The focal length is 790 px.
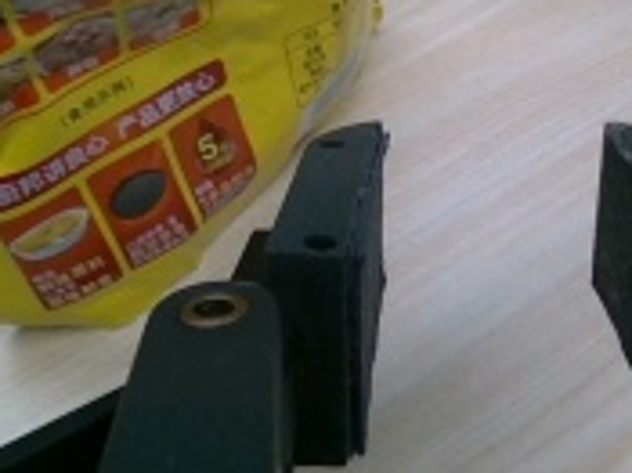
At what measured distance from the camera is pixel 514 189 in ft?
0.664

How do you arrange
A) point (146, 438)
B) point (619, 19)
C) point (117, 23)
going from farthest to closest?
1. point (619, 19)
2. point (117, 23)
3. point (146, 438)

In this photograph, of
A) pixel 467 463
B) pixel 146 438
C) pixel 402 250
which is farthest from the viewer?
pixel 402 250

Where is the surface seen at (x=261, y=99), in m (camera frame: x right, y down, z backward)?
(-0.011, -0.030, -0.176)

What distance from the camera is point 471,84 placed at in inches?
8.84

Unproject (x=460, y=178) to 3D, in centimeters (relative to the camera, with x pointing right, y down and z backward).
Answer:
(3.9, -1.5, -20.5)

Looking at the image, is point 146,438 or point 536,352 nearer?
point 146,438

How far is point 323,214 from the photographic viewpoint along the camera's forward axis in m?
0.087

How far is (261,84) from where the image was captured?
174mm

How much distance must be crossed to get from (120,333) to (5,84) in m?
0.070

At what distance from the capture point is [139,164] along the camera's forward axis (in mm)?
164

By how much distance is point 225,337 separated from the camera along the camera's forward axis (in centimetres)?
7.3

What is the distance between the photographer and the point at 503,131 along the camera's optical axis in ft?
0.701

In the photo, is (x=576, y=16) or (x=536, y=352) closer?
(x=536, y=352)

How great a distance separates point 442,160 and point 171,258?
0.075 meters

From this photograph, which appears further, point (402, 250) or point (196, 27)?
point (402, 250)

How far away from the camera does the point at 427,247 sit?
0.636ft

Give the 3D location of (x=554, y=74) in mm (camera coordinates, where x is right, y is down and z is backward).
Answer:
(71, -49, -226)

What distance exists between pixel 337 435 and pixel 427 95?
0.504 ft

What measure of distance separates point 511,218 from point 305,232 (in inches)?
4.89

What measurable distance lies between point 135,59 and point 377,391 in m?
0.085

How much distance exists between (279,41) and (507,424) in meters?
0.096

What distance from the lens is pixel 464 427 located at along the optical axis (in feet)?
0.551
